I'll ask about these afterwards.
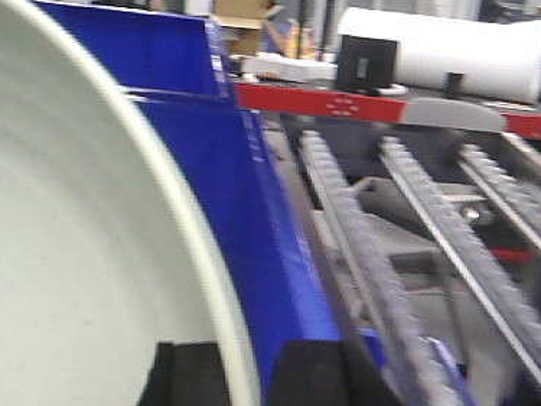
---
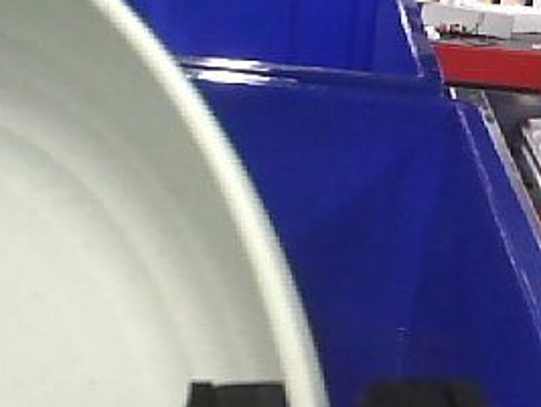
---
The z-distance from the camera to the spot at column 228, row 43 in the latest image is 1084 millimetres.
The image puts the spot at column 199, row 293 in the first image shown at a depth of 133 millimetres.
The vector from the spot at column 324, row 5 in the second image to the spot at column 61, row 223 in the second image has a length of 918 millimetres.
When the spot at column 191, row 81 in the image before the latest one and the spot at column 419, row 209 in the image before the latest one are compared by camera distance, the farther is the spot at column 191, row 81 in the image before the latest one.
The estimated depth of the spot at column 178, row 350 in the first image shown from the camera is 109 millimetres.
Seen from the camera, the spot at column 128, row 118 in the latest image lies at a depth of 161 millimetres.
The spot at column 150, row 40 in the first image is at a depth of 1303 millimetres.
